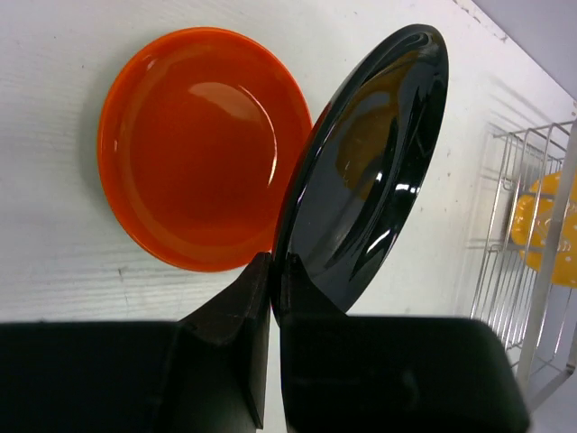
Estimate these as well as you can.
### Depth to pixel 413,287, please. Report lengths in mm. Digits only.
440

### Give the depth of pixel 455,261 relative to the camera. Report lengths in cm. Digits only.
50.3

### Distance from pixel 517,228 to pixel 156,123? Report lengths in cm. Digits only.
59.0

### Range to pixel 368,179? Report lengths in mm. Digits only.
205

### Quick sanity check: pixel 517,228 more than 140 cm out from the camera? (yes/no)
No

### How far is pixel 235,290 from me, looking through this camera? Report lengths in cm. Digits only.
10.0

